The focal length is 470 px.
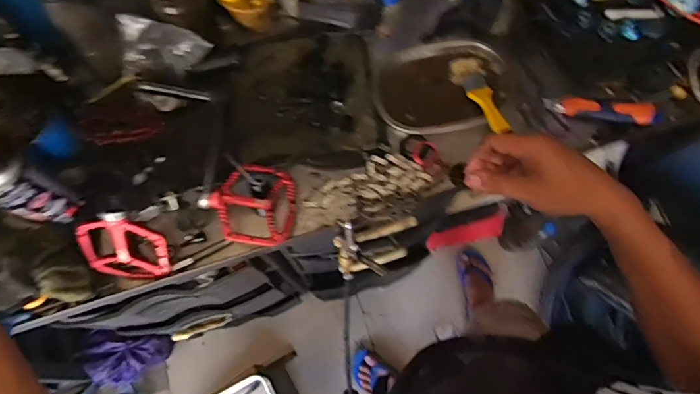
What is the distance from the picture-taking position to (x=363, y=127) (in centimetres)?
71.4

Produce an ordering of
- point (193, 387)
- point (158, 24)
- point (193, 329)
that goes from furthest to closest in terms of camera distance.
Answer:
point (193, 387) > point (193, 329) > point (158, 24)

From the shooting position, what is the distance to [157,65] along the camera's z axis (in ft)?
2.276

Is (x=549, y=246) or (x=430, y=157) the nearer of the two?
(x=430, y=157)

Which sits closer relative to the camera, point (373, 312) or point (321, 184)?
point (321, 184)

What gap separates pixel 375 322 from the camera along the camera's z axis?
1457mm

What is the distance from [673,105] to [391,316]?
971 mm

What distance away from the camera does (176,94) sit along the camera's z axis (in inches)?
27.96

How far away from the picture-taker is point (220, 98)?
69.5 cm

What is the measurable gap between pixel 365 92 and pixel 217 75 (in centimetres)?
23.4

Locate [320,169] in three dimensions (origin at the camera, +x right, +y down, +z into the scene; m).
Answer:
(-0.045, -0.042, 0.700)

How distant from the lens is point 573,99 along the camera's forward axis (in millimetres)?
718

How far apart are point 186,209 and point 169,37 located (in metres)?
0.258

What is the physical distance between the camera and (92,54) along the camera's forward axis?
0.656 meters

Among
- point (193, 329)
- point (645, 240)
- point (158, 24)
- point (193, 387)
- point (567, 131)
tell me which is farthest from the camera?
point (193, 387)

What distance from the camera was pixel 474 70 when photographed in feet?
2.416

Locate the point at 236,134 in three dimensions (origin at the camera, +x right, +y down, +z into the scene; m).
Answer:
(-0.170, -0.095, 0.693)

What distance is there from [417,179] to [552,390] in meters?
0.347

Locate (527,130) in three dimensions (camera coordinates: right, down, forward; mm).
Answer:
(276, -105, 722)

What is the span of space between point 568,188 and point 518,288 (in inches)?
43.67

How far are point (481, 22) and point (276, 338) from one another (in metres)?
1.067

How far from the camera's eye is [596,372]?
0.561 m

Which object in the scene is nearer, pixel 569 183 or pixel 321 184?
pixel 569 183
